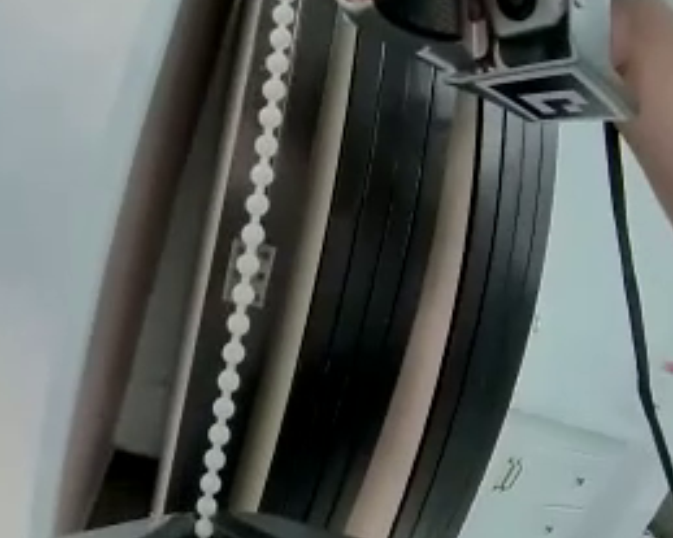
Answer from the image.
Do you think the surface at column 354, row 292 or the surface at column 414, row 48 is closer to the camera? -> The surface at column 414, row 48.
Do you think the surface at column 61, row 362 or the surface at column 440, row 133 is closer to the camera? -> The surface at column 61, row 362.
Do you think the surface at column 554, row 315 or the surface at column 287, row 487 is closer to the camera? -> The surface at column 287, row 487.
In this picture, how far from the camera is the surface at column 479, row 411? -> 541 mm.
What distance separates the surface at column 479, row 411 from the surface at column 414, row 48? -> 492 mm.
